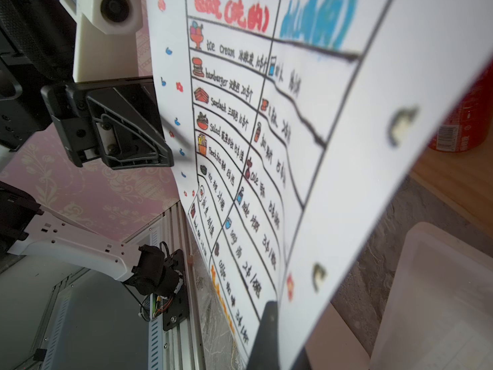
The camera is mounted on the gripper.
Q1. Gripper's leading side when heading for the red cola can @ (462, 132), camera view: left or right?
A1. right

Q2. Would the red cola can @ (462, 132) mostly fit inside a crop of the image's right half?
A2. yes

